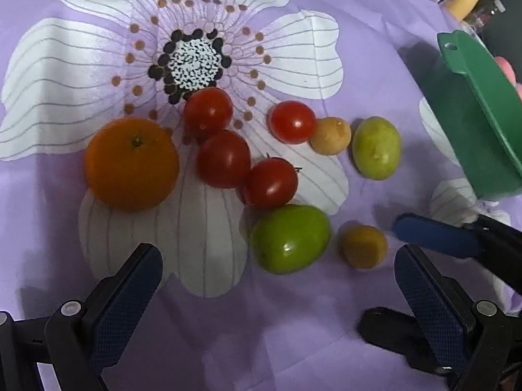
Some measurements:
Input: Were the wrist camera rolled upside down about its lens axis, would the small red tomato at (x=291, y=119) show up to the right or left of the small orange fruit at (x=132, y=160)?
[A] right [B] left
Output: [B] left
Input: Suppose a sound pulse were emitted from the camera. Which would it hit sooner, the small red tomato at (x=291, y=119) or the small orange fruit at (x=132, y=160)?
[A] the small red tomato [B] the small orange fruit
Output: [B] the small orange fruit
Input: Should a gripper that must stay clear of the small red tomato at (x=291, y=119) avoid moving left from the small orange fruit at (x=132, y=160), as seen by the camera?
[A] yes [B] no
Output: [B] no
